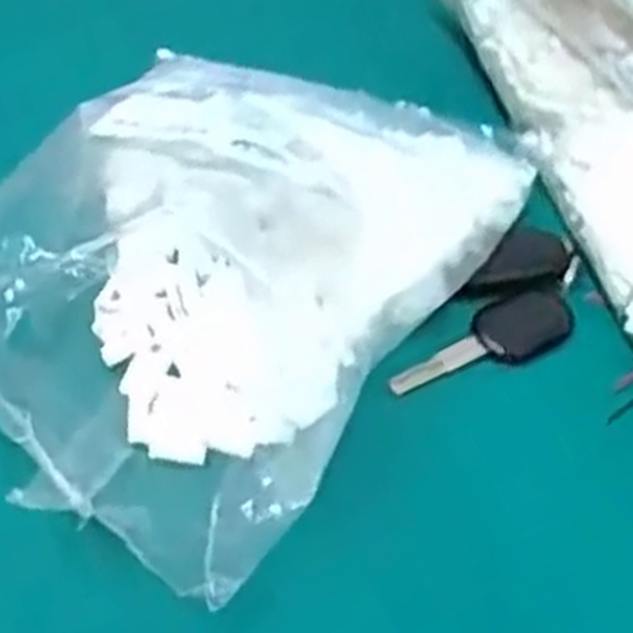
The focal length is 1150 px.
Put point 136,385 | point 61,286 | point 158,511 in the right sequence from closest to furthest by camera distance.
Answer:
point 61,286
point 158,511
point 136,385

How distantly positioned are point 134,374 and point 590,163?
212 mm

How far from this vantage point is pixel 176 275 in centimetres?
45.5

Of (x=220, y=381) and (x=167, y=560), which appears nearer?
(x=167, y=560)

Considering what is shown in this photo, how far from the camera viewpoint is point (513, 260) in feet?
1.561

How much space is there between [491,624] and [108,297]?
19.2cm

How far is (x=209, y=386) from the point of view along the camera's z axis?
0.425m

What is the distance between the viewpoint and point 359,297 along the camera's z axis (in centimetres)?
44.3

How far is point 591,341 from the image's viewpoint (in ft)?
1.541

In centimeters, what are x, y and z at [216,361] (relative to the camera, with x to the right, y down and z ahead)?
(-3.8, 1.7, 43.3)

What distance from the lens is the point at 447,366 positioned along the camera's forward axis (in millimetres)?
455

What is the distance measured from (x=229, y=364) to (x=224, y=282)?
40 millimetres

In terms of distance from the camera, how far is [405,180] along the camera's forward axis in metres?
0.470

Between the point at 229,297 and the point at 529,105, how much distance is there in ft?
0.552

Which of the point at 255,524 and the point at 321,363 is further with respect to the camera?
the point at 321,363

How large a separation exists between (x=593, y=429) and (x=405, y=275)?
0.092 metres

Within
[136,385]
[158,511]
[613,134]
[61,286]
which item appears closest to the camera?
[61,286]

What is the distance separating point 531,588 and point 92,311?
0.196 metres

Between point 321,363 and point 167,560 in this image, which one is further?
point 321,363

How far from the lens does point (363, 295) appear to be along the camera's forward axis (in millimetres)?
443

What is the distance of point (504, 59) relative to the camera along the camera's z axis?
1.721 ft

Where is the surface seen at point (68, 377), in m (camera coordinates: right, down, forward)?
(-0.092, 0.023, 0.420)

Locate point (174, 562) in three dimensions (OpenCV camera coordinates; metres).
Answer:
(-0.045, 0.077, 0.358)
